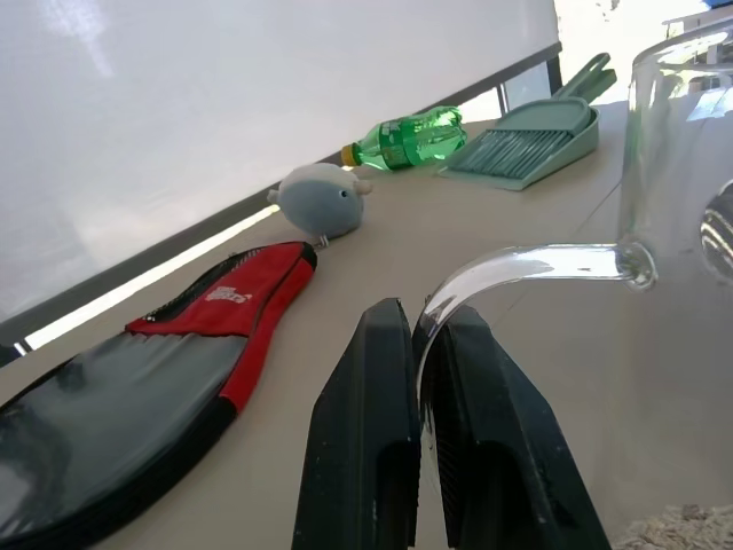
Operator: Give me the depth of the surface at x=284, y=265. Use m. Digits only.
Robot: 0.364
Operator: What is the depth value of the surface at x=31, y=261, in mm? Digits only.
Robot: 557
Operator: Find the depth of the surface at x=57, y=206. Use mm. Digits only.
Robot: 565
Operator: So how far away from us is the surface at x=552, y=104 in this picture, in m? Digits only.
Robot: 0.464
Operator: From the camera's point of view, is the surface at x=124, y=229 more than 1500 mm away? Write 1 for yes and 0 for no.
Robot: 0
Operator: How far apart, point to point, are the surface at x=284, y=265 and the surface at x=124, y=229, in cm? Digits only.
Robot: 37.6
